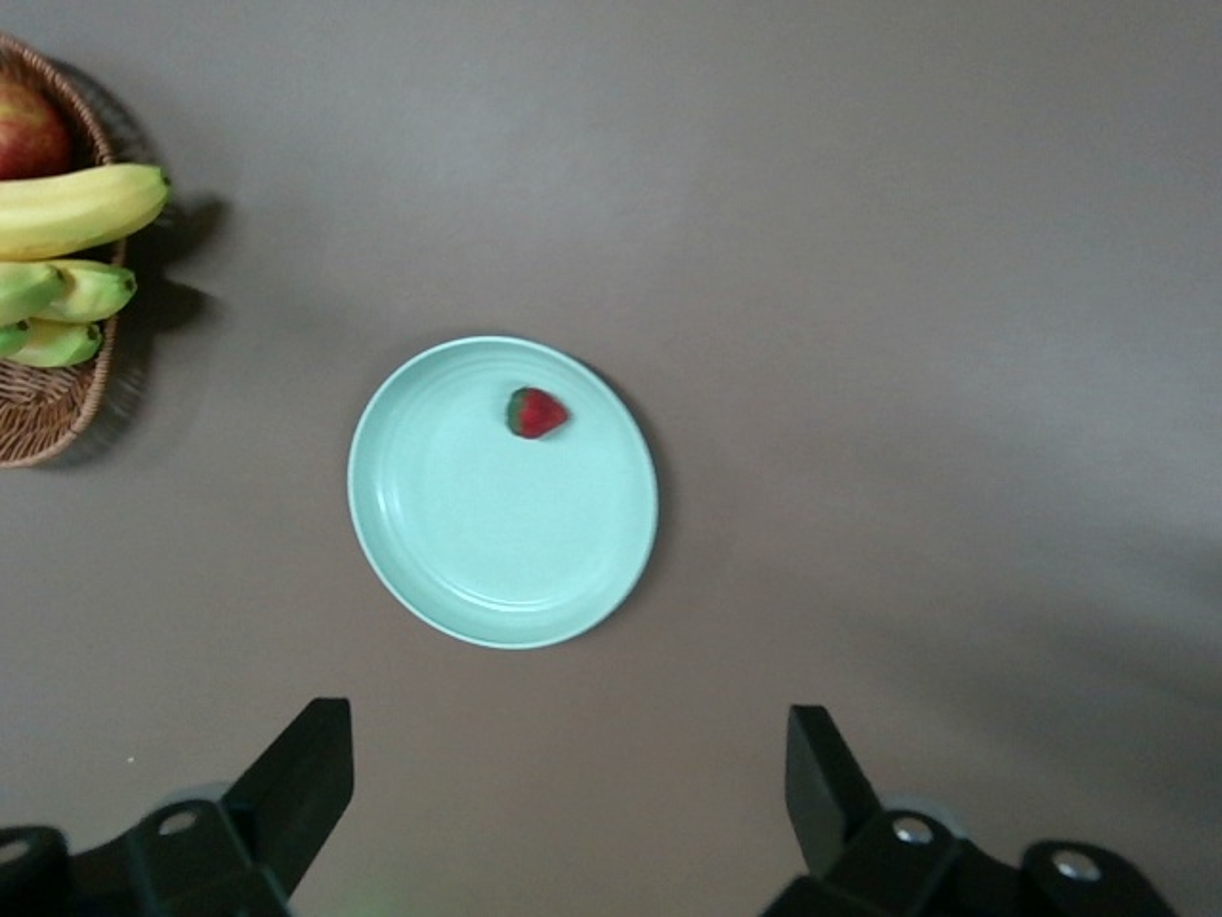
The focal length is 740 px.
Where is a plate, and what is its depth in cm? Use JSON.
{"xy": [510, 539], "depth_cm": 48.5}
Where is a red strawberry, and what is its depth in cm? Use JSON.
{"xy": [531, 415], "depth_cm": 43.9}
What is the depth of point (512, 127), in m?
0.435
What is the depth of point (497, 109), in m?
0.434
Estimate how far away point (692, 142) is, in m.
0.419
